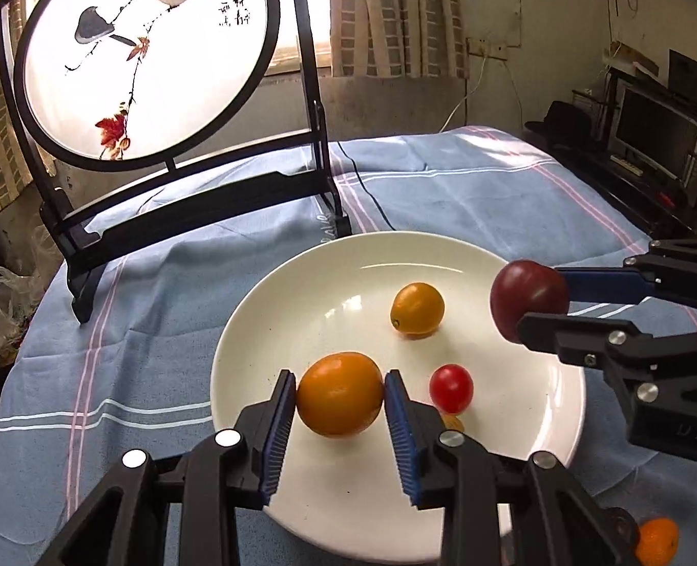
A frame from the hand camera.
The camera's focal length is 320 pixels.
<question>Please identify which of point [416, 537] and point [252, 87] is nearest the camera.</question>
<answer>point [416, 537]</answer>
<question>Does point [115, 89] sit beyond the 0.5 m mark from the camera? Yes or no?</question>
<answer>no</answer>
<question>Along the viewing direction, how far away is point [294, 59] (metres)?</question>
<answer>about 0.780 m</answer>
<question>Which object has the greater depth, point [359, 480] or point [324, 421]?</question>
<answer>point [359, 480]</answer>
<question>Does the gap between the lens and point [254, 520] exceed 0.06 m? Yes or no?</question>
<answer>yes</answer>
